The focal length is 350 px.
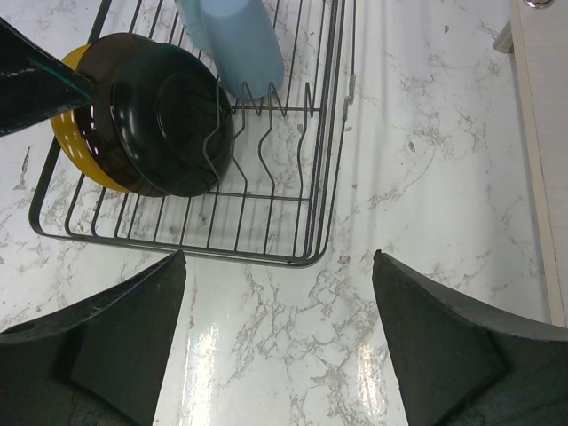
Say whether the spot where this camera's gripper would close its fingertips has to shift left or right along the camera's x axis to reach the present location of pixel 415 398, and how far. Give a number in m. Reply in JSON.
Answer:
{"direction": "right", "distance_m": 0.042}

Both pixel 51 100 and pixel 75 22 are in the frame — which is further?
pixel 75 22

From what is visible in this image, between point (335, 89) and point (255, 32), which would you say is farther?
point (335, 89)

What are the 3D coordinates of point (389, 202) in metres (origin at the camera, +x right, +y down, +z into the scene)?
(0.115, -0.012, 0.373)

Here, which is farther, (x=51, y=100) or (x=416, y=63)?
(x=416, y=63)

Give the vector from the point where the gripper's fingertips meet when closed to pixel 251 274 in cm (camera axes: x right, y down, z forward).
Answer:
(-3.1, 4.3, 21.8)

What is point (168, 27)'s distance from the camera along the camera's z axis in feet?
1.585

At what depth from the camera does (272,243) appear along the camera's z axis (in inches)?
14.73

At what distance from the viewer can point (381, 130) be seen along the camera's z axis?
0.401m

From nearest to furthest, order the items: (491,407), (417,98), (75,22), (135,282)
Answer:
(491,407)
(135,282)
(417,98)
(75,22)

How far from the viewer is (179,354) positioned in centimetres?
35.0

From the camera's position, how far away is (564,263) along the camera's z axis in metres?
0.277

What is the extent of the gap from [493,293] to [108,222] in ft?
1.375

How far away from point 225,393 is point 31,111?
0.286 m

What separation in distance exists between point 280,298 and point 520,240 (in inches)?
9.81

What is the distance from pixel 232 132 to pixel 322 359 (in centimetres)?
25.8

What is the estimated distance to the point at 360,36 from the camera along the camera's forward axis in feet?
1.457

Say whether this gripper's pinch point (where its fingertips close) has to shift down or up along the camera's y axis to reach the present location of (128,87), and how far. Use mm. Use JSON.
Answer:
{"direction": "up", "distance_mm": 127}

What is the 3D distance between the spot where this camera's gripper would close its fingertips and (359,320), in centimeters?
22.4

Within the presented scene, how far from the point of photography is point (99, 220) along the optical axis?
0.405 meters

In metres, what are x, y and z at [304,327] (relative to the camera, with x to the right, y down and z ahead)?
(0.022, 0.113, 0.345)

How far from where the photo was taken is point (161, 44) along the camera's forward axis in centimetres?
32.2

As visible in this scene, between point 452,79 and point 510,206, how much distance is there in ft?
0.543

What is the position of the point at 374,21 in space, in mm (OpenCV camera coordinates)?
(120, -251, 450)

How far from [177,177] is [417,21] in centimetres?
36.3

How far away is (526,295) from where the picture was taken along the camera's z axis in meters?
0.331

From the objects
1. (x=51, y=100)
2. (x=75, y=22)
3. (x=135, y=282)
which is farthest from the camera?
(x=75, y=22)
